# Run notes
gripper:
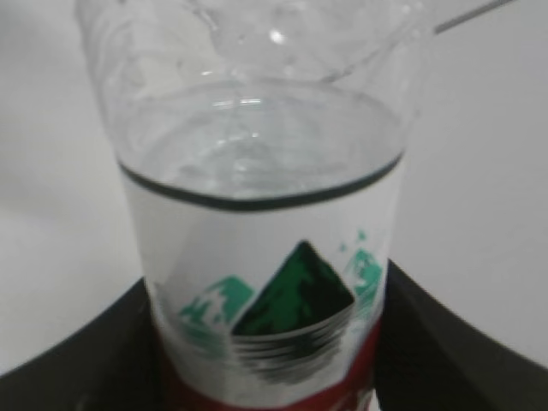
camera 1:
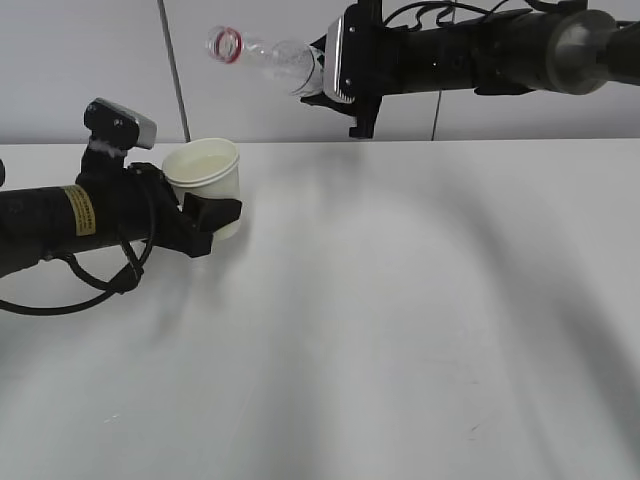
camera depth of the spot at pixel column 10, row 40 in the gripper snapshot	28.8 cm
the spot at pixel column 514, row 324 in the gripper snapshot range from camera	25.2 cm
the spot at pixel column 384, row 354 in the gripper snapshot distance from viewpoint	9.6 cm
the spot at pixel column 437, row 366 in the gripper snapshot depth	6.8 cm
